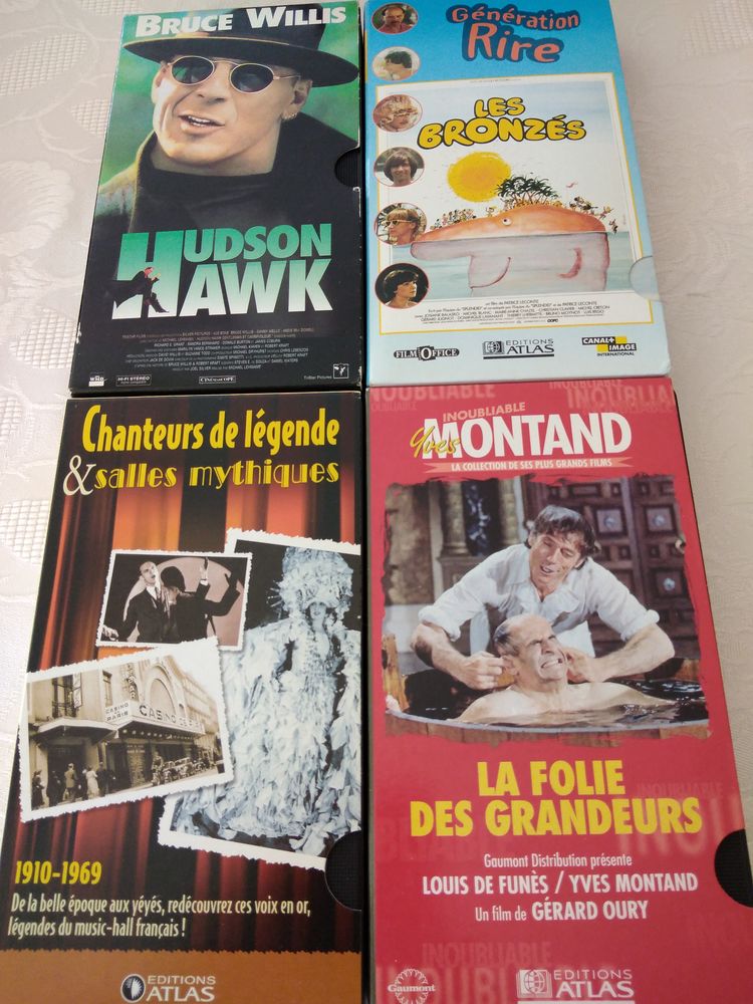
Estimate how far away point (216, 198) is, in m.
0.299
